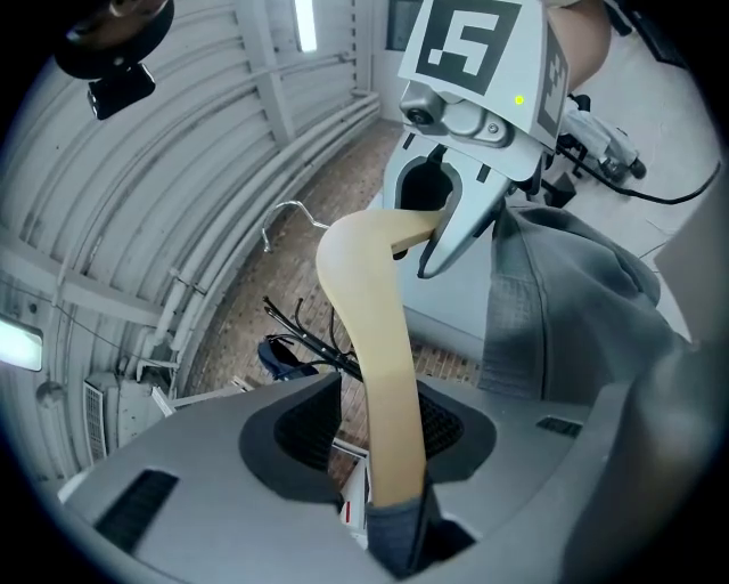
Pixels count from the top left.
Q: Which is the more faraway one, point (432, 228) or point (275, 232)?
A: That would be point (275, 232).
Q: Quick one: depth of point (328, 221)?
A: About 1.42 m.
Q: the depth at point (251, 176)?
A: Estimated at 1.27 m.
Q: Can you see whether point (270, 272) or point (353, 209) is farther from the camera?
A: Point (353, 209) sits farther back.
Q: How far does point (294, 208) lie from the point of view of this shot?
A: Roughly 1.47 m.
